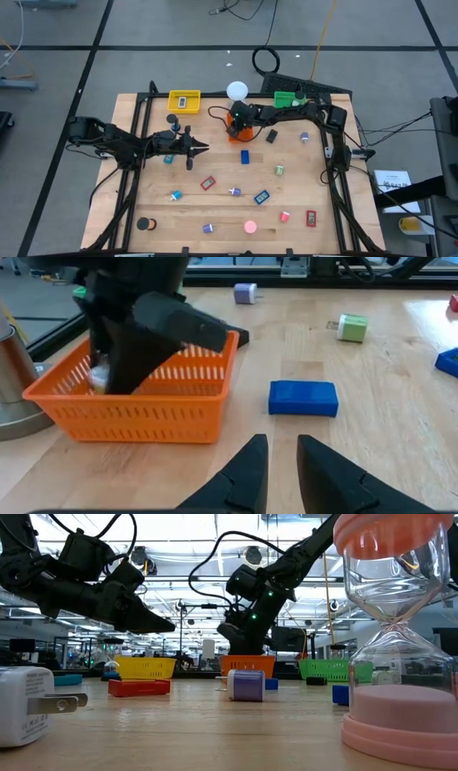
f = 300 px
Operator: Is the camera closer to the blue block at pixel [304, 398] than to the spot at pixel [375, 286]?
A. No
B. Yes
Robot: B.
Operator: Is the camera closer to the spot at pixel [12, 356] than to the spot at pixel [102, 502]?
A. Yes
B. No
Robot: B.
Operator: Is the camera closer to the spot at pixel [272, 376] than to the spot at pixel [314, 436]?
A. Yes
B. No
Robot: B.
